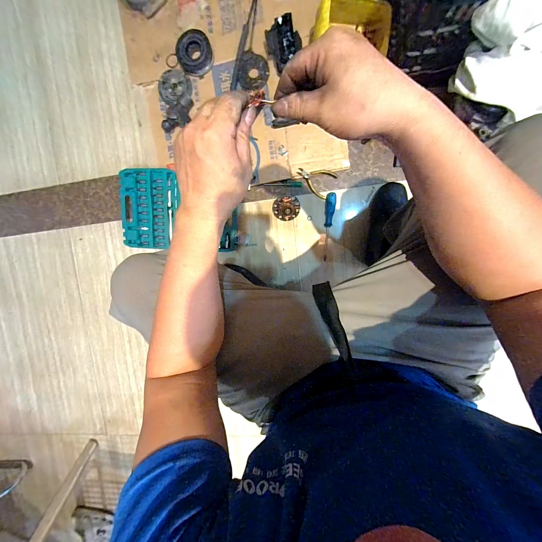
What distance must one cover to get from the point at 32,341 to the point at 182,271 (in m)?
1.118

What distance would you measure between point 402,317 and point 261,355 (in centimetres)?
22.3

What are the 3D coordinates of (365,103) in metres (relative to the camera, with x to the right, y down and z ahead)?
(0.076, -0.134, 0.196)

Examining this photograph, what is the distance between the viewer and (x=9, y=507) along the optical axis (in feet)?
3.501

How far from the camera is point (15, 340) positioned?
0.965m

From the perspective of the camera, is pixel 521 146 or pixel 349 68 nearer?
pixel 349 68

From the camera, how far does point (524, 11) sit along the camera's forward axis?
1.313ft

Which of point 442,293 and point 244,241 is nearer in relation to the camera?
point 442,293

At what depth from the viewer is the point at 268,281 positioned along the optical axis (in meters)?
0.792

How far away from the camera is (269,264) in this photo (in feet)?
2.584

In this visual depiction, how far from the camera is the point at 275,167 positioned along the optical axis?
73.4 cm

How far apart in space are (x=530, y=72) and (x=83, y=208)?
125.1 centimetres

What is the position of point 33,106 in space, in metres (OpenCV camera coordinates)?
(-0.848, -0.589, 0.875)

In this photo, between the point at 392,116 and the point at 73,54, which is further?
the point at 73,54

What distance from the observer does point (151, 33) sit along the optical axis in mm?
761

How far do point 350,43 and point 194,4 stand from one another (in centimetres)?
89.4

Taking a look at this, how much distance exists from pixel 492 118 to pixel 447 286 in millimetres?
442

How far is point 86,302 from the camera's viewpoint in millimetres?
896

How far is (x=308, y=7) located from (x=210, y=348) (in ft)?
2.984

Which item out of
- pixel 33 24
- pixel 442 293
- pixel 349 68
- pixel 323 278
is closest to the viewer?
pixel 349 68

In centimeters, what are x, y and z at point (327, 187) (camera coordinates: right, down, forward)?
(17.2, -25.3, 74.4)

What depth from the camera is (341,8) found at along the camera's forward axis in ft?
1.931

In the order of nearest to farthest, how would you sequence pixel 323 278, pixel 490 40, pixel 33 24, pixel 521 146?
pixel 521 146 < pixel 490 40 < pixel 323 278 < pixel 33 24
